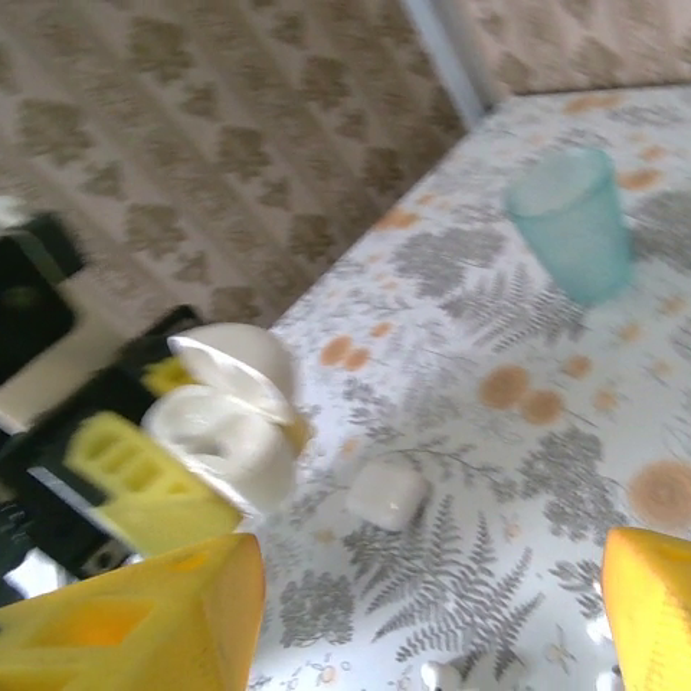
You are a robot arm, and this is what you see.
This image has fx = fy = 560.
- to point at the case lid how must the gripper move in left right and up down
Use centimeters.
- left 4.9 cm / up 0.5 cm
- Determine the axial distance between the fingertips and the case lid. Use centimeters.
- roughly 6.3 cm
